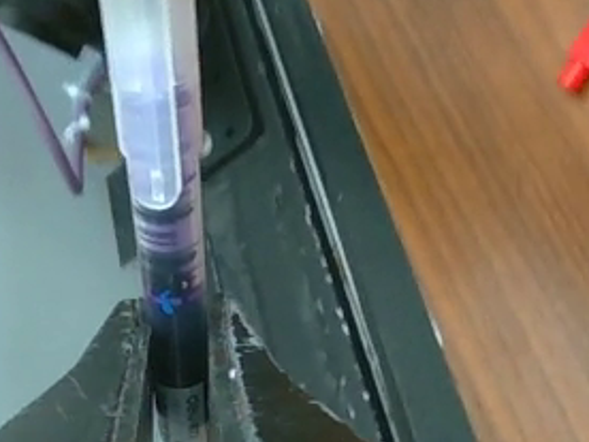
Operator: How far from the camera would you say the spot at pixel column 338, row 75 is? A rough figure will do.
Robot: 42 cm, roughly.
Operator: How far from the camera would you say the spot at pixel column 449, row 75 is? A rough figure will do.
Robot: 38 cm, roughly.
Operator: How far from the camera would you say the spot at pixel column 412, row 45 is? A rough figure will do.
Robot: 40 cm, roughly.
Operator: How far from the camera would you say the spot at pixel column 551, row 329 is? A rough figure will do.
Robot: 32 cm, roughly.
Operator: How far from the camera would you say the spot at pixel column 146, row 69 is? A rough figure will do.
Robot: 10 cm, roughly.
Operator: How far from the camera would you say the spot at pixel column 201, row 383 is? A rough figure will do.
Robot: 13 cm, roughly.
